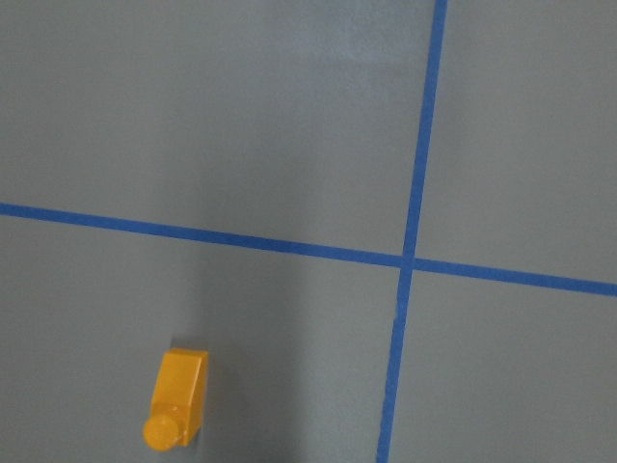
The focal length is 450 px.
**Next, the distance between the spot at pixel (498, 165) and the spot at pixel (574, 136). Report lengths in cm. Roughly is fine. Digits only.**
6

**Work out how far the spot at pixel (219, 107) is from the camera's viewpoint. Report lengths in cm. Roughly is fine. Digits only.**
37

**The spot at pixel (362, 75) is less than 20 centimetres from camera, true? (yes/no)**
no

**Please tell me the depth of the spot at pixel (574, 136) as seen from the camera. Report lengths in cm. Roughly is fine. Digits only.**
36

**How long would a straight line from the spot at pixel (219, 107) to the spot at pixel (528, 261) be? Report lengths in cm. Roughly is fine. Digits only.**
28

